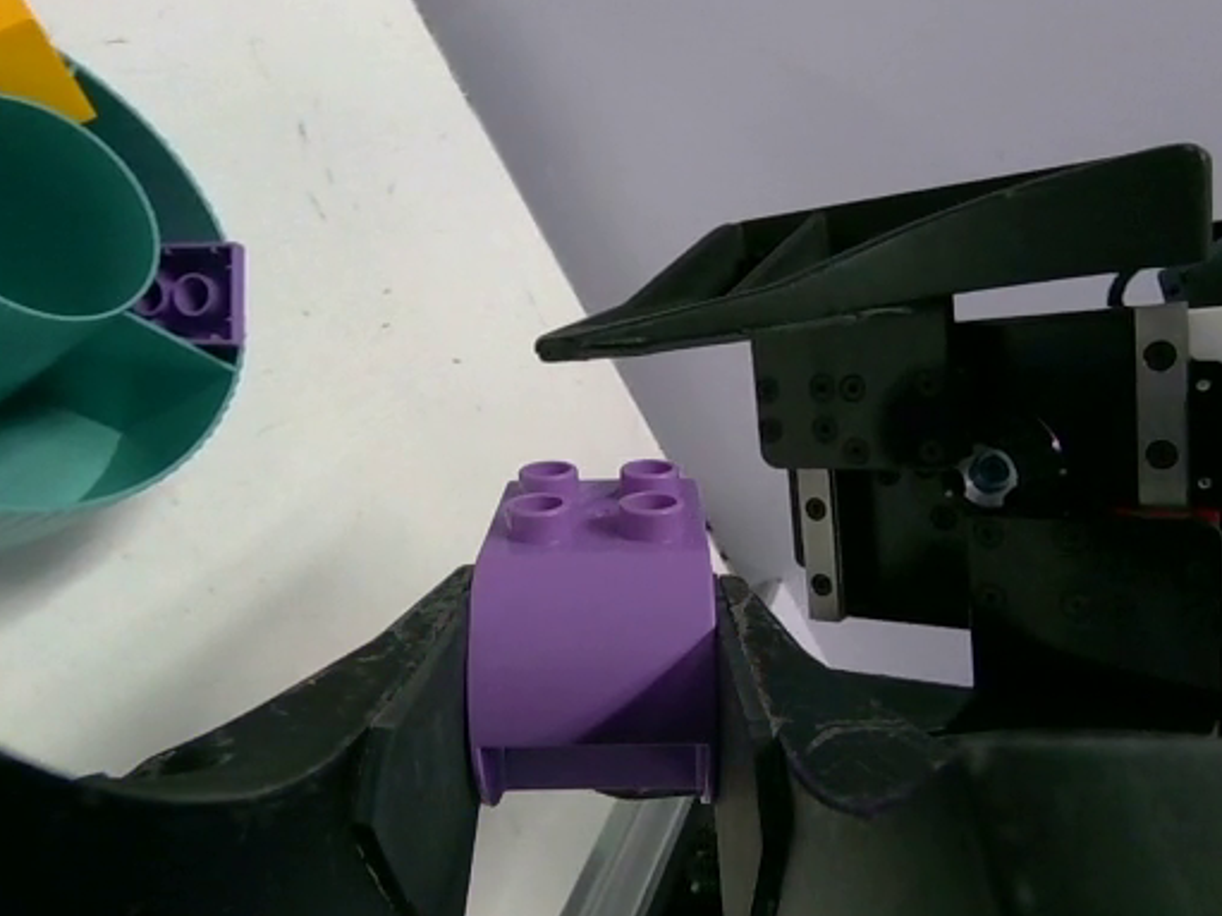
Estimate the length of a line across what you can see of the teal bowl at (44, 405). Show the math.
Real size ≈ 11.0 cm
Opposite edges: (64, 123), (64, 527)
Size in the image = 527 − 123 = 404 px
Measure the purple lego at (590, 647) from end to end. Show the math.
Real size ≈ 4.8 cm
Opposite edges: (587, 480), (594, 789)
Size in the image = √((594 − 587)² + (789 − 480)²) = 309 px
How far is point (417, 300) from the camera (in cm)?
53.1
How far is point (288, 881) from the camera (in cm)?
6.2
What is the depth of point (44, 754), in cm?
31.1
